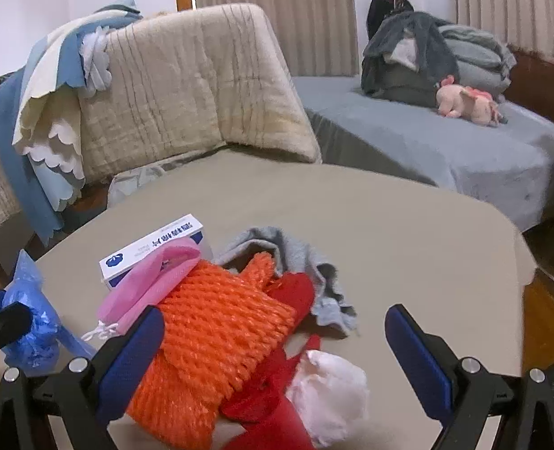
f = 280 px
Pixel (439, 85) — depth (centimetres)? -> Close to 98.0cm.
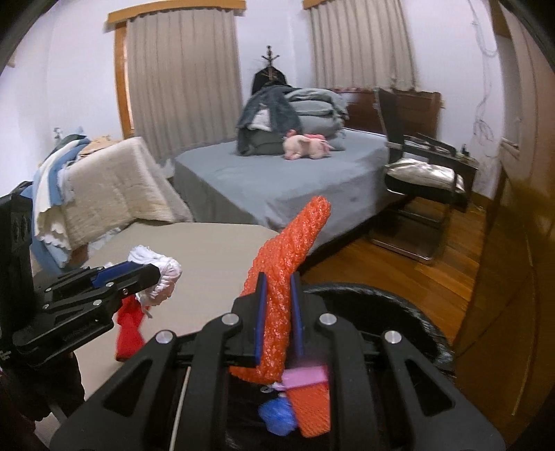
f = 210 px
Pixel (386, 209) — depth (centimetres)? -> Close to 142.3cm.
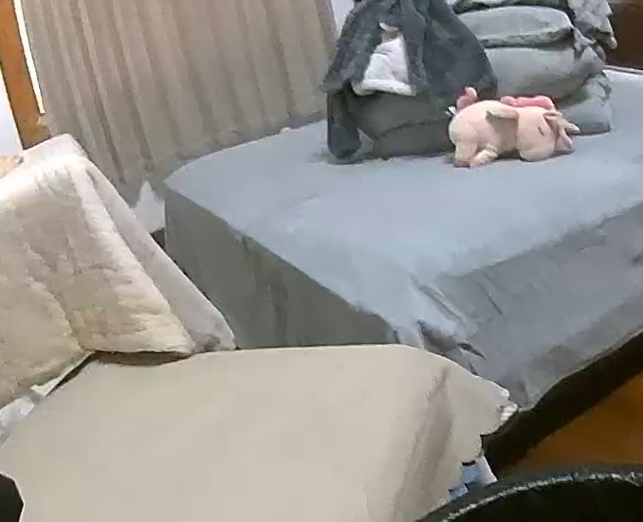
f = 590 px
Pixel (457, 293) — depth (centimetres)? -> Close to 88.6cm.
